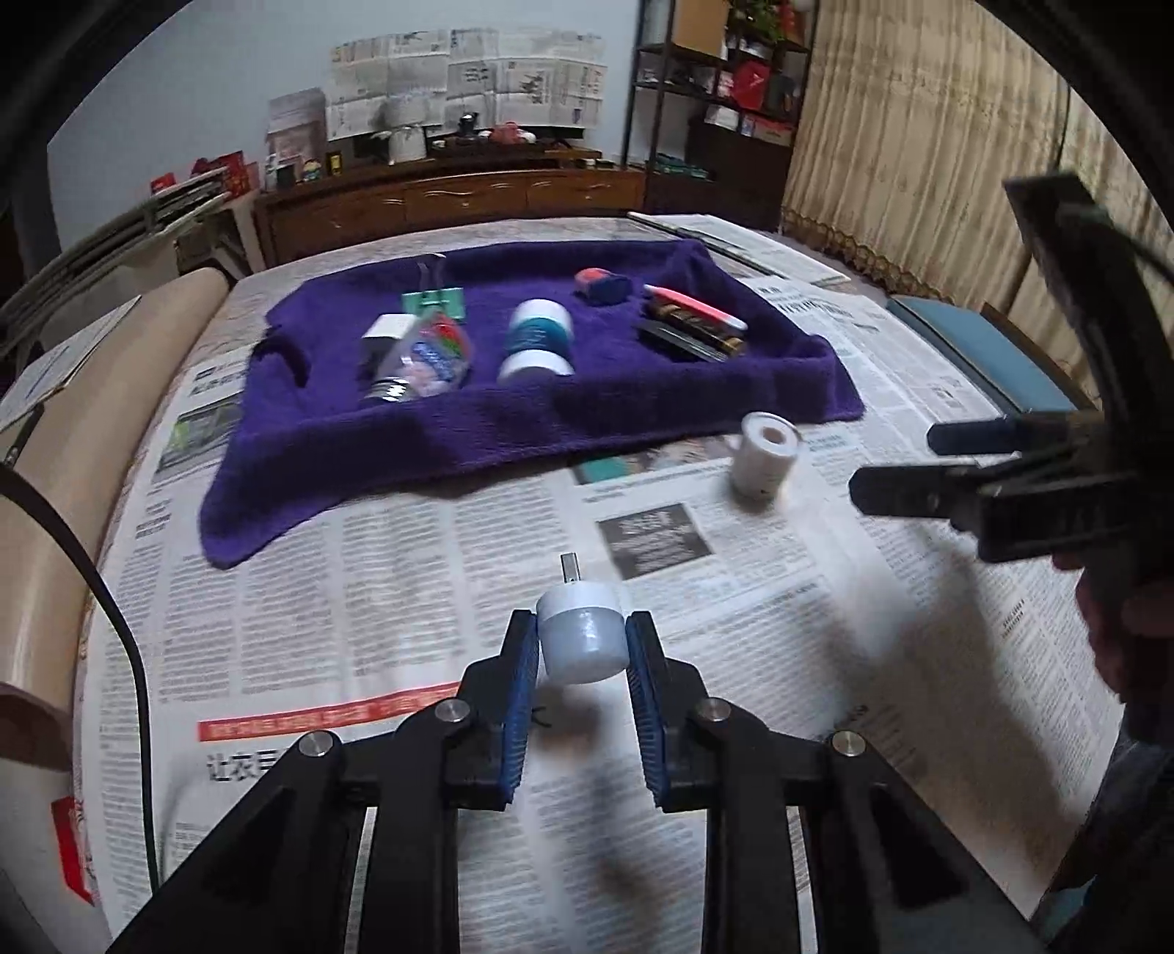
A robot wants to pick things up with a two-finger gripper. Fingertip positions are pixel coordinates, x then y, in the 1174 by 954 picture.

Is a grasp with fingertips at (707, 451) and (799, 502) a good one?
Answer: Yes

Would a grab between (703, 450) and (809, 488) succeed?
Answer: Yes

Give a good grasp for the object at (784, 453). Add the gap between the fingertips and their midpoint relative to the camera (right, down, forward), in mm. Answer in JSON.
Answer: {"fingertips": [[712, 444], [803, 491]], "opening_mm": 51, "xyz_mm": [86, -21, 207]}

